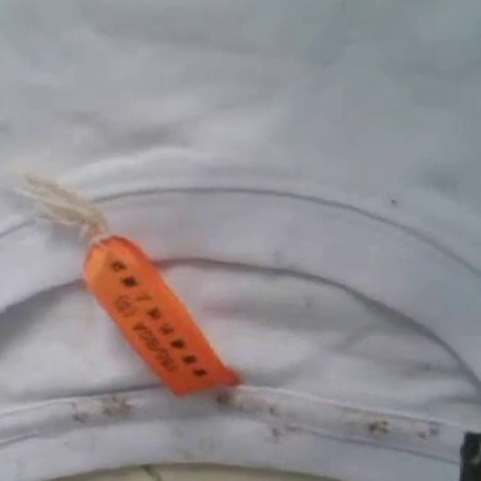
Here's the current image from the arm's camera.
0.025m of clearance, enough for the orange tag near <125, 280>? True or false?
true
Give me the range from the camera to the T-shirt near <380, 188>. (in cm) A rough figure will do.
The T-shirt near <380, 188> sits about 15cm away.
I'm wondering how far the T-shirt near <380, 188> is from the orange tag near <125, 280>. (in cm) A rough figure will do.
Looks like 6cm.
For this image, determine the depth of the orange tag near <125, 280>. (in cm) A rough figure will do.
The depth is 16cm.
